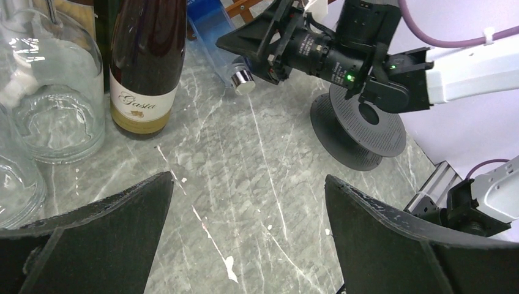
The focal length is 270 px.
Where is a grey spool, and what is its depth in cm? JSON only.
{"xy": [343, 148], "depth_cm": 54.2}
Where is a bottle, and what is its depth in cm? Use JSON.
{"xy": [148, 41], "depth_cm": 24.0}
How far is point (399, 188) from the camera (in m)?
0.57
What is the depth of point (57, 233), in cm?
6.5
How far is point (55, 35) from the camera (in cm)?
21.6
